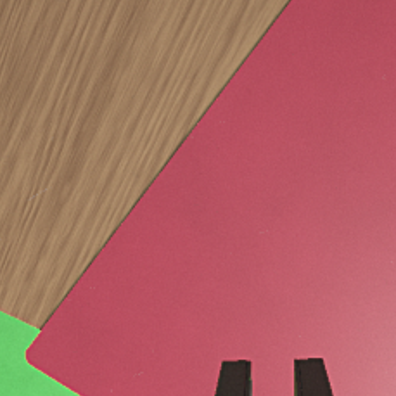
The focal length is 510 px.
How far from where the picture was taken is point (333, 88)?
32.8cm

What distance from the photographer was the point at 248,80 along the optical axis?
0.34m

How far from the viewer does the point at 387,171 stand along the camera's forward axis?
33.8cm

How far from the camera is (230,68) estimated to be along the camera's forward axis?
0.34 meters

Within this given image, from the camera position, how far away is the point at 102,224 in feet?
1.24

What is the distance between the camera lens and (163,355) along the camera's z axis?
1.320 ft

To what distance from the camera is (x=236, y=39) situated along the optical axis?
330 mm

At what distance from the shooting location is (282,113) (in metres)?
0.34

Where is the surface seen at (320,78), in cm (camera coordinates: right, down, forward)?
(8.0, -7.7, 32.8)

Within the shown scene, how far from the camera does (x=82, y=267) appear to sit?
1.279 feet
